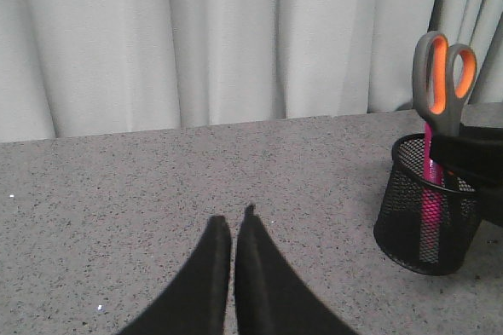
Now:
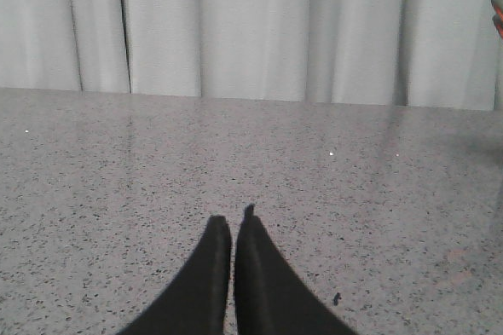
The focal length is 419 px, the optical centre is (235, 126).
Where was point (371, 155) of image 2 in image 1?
hidden
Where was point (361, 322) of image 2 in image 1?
out of view
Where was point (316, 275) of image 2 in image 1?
out of view
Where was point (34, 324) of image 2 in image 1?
out of view
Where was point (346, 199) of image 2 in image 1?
hidden
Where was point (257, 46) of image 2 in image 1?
[115, 71]
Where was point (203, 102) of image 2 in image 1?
[57, 151]
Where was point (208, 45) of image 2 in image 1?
[53, 73]
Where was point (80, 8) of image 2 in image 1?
out of view
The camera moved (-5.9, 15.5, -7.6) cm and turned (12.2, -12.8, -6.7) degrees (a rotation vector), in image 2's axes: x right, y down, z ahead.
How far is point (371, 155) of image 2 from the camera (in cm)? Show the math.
In image 1: hidden, so can't triangulate
Depth: about 44.4 cm
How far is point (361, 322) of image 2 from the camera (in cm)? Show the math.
In image 1: out of view, so can't triangulate
Depth: about 22.6 cm
